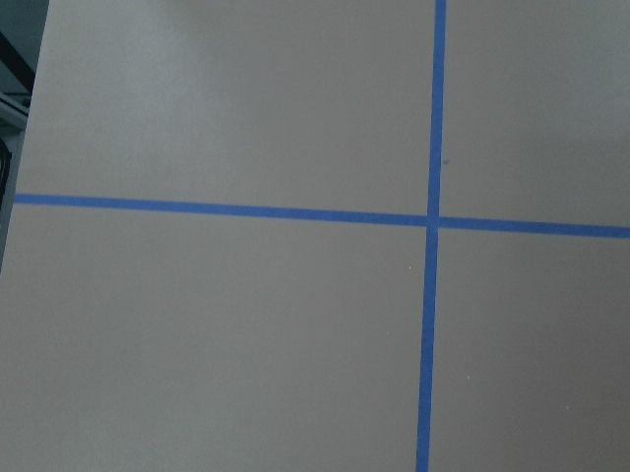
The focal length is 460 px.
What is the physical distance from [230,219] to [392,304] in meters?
0.163

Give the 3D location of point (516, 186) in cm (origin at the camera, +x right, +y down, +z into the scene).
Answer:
(17.2, -4.4, 39.1)

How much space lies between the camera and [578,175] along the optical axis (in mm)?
386

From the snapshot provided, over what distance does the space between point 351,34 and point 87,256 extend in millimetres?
324

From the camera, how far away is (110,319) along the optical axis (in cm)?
41.8

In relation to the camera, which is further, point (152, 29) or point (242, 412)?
point (152, 29)

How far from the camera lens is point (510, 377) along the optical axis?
0.370 m

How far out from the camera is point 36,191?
17.52 inches

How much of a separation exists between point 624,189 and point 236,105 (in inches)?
13.66

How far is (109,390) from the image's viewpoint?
40.9cm

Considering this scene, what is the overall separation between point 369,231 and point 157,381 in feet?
0.754

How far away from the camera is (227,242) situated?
0.416 metres

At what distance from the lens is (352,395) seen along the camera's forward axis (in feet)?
1.256

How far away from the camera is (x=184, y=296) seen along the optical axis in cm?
41.4

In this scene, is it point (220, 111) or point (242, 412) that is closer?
point (242, 412)

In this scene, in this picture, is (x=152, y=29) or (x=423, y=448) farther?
(x=152, y=29)

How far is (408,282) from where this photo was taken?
1.282ft

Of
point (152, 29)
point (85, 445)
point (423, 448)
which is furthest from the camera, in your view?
point (152, 29)

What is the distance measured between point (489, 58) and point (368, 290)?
0.771ft

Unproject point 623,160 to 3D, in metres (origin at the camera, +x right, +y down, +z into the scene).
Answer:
(0.259, -0.065, 0.382)

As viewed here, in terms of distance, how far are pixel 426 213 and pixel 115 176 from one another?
29.4 cm

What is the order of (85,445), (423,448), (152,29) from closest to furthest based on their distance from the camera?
(423,448)
(85,445)
(152,29)

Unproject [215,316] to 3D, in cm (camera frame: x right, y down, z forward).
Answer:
(-8.9, 7.0, 40.8)
